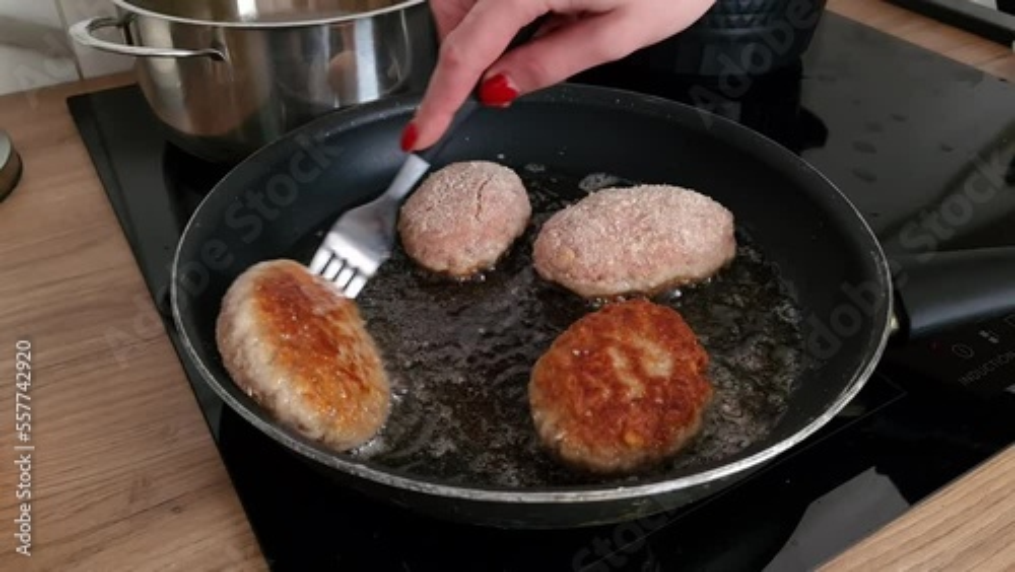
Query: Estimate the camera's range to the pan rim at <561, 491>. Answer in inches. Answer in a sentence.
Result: The distance between the lens and the pan rim at <561, 491> is 18.2 in.
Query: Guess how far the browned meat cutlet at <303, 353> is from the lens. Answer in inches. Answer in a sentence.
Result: The estimated depth of the browned meat cutlet at <303, 353> from the camera is 20.9 in.
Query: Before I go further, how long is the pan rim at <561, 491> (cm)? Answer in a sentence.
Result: The overall length of the pan rim at <561, 491> works out to 23.7 cm.
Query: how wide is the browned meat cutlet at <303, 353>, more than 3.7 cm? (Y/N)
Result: Y
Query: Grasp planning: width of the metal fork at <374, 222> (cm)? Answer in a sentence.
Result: Measured across, the metal fork at <374, 222> comes to 2.3 cm.
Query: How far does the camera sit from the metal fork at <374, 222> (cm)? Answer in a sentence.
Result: The range from the camera to the metal fork at <374, 222> is 63.9 cm.
